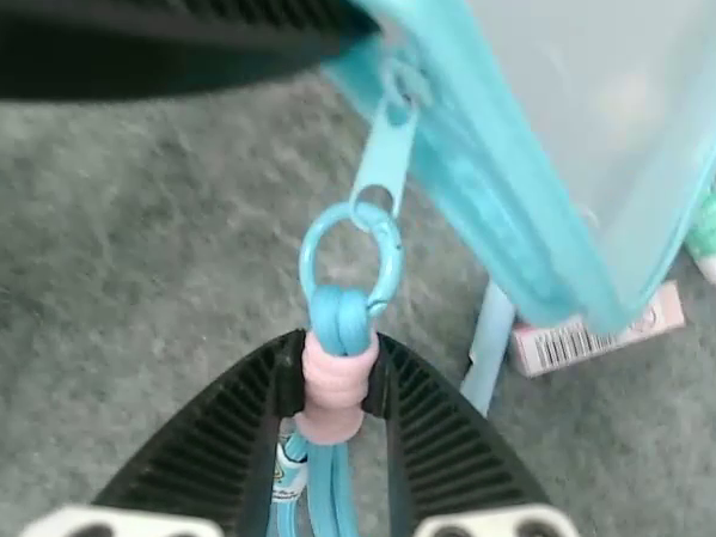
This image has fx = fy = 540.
**the slider at (385, 158) further than 20 centimeters from cam
True or false?**
false

**Where along the depth axis is the spot at pixel (111, 528), counting from the camera? (in centimeters) Digits only.**
7.2

**does the barcoded eraser at (564, 347) sit further than 37 centimeters away from the lens
True or false?**
false

**Looking at this photo, what's the depth of the spot at pixel (114, 392)? (in centimeters) Digits only.**
18.1

**Depth of the spot at pixel (528, 535) from the viewer? (in centimeters) Digits only.**
7.4

**What is the depth value of the spot at pixel (68, 520)? (in centimeters) Digits only.**
7.2

